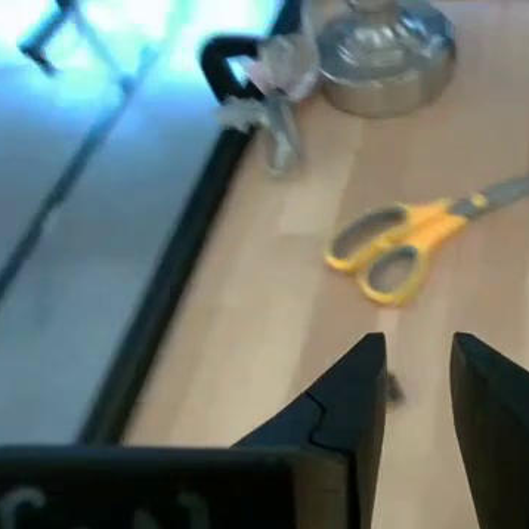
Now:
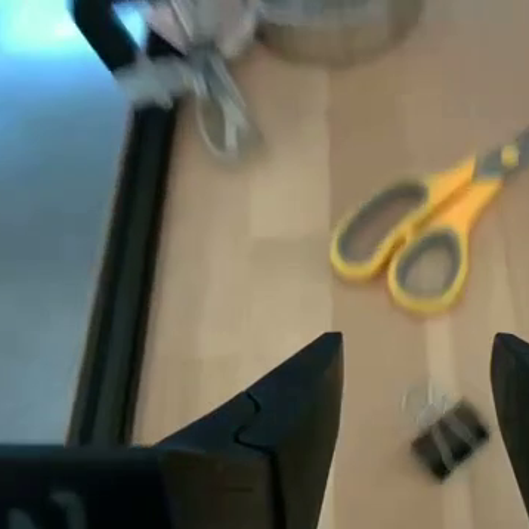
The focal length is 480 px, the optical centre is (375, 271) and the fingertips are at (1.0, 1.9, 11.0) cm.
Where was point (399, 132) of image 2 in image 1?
[402, 172]
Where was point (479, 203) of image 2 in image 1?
[442, 231]
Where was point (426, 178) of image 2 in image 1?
[407, 208]
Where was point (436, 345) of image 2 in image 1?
[384, 327]
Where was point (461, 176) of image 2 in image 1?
[435, 210]
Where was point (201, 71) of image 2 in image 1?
[271, 110]
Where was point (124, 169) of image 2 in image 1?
[203, 171]
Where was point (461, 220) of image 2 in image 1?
[425, 242]
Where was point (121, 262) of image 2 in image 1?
[184, 233]
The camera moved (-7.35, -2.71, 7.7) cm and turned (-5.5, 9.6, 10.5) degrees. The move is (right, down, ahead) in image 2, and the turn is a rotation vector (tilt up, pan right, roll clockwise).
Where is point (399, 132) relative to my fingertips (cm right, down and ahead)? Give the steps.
In image 1: (402, 172)
Lens distortion: small
Corrected for the turn = (402, 172) rotated by (5.5, -9.6, -10.5) degrees = (298, 126)
Disparity in x = 298 − 399 = -101 px
Pixels from centre = 298 − 375 = -77 px
Depth = (focal length × move right − pixels from centre × move ahead) ÷ disparity = (480 × (-7.35) − (-77) × 7.7) ÷ (-101) = (-3528 − (-592.9)) ÷ (-101) = -2935.1 ÷ (-101) = 29.1 cm
Right of the camera = (x − centre x) × depth ÷ focal length = (399 − 375) × 29.1 ÷ 480 = 1.5 cm
Down from the camera = (y − centre y) × depth ÷ focal length = (132 − 271) × 29.1 ÷ 480 = -8.4 cm
From the fingertips = (right, down, depth) − fingertips = (1.5, -8.4, 29.1) − (1.0, 1.9, 11.0) = (0.5, -10.3, 18.1) cm
Between the fingers? no
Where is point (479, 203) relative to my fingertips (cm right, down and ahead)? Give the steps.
In image 1: (442, 231)
Lens distortion: small
Corrected for the turn = (442, 231) rotated by (5.5, -9.6, -10.5) degrees = (349, 180)
Disparity in x = 349 − 479 = -130 px
Pixels from centre = 349 − 375 = -26 px
Depth = (focal length × move right − pixels from centre × move ahead) ÷ disparity = (480 × (-7.35) − (-26) × 7.7) ÷ (-130) = (-3528 − (-200.2)) ÷ (-130) = -3327.8 ÷ (-130) = 25.6 cm
Right of the camera = (x − centre x) × depth ÷ focal length = (479 − 375) × 25.6 ÷ 480 = 5.5 cm
Down from the camera = (y − centre y) × depth ÷ focal length = (203 − 271) × 25.6 ÷ 480 = -3.6 cm
From the fingertips = (right, down, depth) − fingertips = (5.5, -3.6, 25.6) − (1.0, 1.9, 11.0) = (4.5, -5.5, 14.6) cm
Between the fingers? no
